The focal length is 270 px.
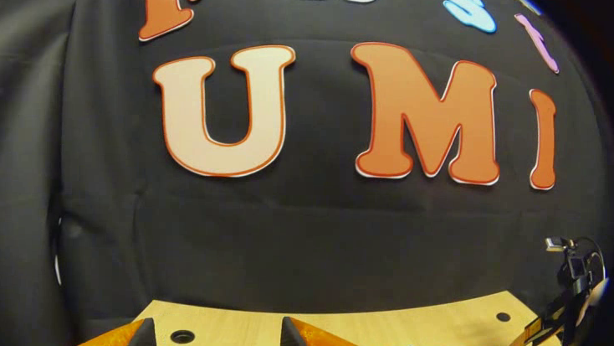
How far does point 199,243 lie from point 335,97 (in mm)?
495

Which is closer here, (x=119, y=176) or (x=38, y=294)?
(x=38, y=294)

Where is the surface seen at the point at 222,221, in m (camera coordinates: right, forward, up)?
(-0.191, 0.582, -0.126)

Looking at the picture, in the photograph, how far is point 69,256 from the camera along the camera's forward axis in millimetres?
437

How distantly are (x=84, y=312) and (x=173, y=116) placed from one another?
65.1 cm

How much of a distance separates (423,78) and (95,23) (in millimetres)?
892

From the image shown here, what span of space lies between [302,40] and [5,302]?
93.4 cm

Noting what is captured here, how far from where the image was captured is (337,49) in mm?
536

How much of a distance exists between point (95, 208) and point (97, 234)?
0.080 meters

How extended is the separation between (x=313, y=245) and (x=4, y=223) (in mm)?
697

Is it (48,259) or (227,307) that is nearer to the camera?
(48,259)

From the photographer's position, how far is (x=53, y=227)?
0.408 m

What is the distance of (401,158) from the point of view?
0.537 meters

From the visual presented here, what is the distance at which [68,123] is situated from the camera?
469 mm

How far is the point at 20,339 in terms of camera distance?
0.202 metres

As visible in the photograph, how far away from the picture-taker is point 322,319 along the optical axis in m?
0.591

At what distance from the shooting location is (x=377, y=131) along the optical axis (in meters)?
0.536

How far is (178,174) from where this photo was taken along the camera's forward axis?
0.581 metres

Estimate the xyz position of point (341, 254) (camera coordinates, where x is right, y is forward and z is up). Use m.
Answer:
(0.088, 0.588, -0.204)

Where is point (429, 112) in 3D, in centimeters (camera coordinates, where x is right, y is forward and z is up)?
(26.2, 50.3, 14.3)
